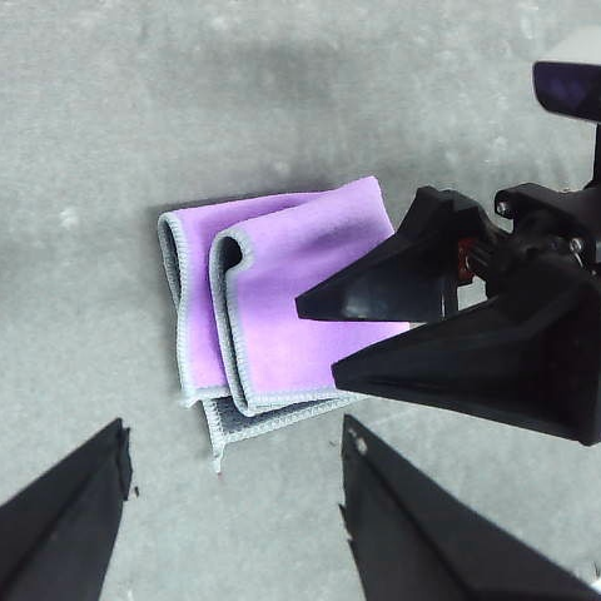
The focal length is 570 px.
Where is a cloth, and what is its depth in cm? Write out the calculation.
Pixel: (241, 257)
Edge pixels: (268, 197), (305, 415)
Apparent size = √((305 - 268)² + (415 - 197)²) = 221 px
Physical size ≈ 12.0 cm
Depth = focal length · physical size / apparent size = 570 · 12.0 / 221 = 31.0 cm
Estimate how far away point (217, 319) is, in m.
0.29
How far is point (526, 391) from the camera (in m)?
0.19
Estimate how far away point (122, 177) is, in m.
0.30
